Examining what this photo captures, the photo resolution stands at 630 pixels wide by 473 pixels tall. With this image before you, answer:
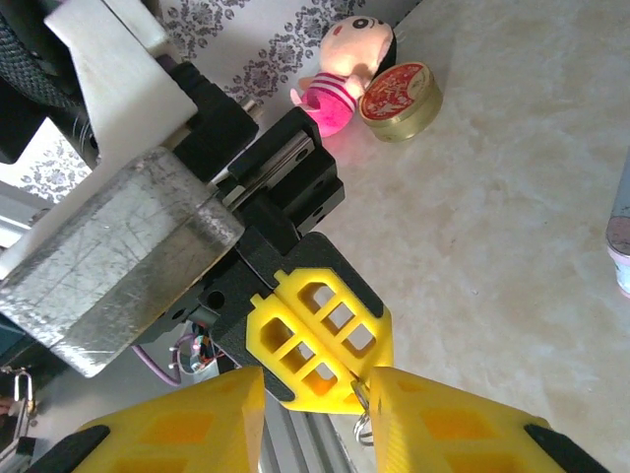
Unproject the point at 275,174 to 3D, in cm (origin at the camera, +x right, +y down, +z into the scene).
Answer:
(-1.4, -2.3, 13.7)

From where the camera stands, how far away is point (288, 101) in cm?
70.5

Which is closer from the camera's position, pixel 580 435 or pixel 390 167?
pixel 580 435

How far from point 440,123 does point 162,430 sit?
18.23 inches

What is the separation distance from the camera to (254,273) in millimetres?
130

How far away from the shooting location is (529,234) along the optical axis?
1.086ft

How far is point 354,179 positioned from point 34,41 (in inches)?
16.02

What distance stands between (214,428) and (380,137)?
0.473m

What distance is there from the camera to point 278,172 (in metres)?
0.138

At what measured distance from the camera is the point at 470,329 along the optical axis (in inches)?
12.70

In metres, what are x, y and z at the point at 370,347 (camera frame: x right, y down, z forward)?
(0.020, 0.038, 0.137)

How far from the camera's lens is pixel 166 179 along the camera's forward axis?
0.246ft

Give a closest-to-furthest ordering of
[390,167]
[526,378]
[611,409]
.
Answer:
1. [611,409]
2. [526,378]
3. [390,167]

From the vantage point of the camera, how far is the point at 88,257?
2.83 inches

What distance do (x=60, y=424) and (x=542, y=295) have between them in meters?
0.743

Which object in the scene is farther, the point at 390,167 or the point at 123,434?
the point at 390,167

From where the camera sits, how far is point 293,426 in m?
0.379

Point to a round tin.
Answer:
(399,99)
